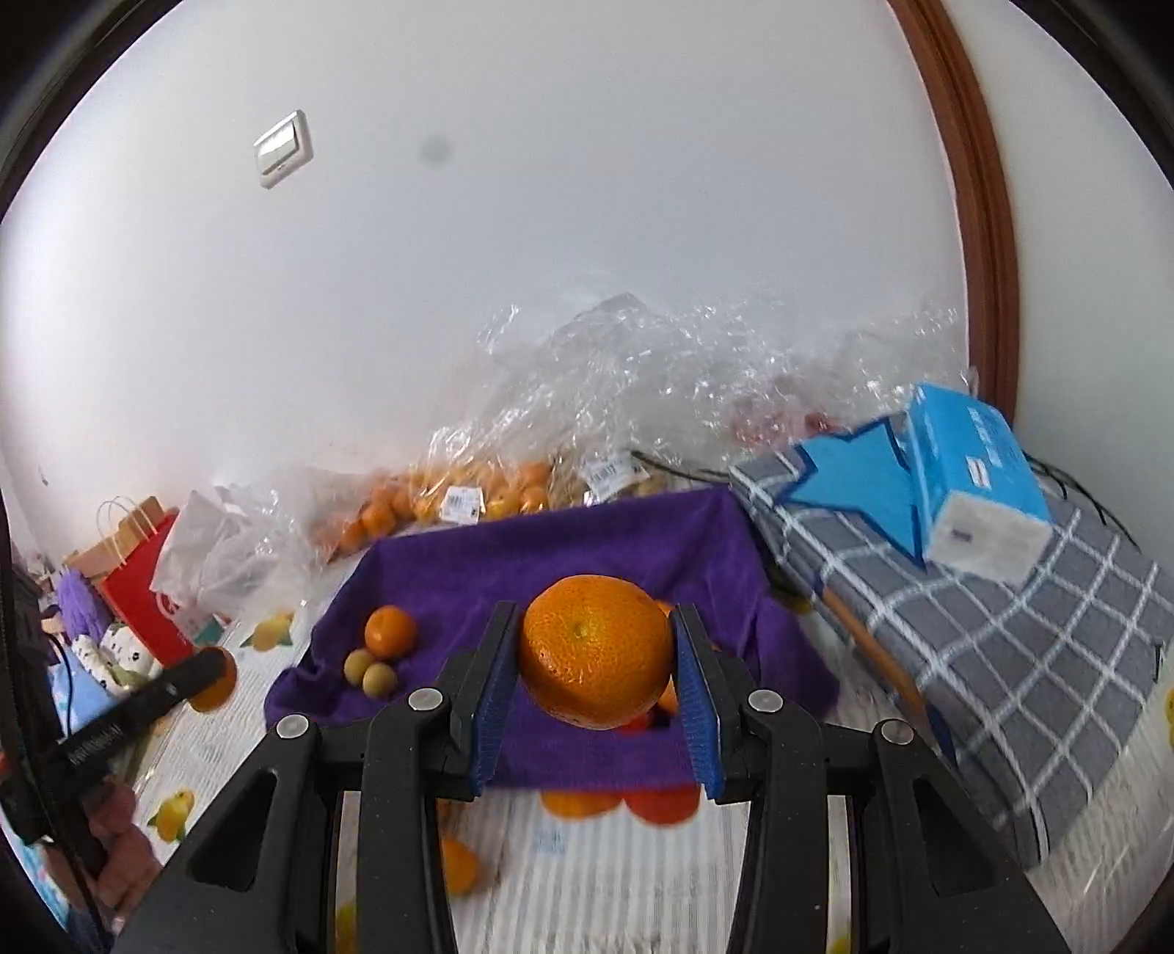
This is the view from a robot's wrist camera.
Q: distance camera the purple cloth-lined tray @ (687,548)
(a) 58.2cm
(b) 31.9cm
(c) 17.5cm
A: b
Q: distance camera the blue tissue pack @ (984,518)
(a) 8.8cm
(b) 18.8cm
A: b
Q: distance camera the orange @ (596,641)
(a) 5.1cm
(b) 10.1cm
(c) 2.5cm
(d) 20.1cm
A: b
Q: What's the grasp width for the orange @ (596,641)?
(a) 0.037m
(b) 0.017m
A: a
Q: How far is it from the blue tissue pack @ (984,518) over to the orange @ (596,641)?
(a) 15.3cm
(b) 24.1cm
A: b
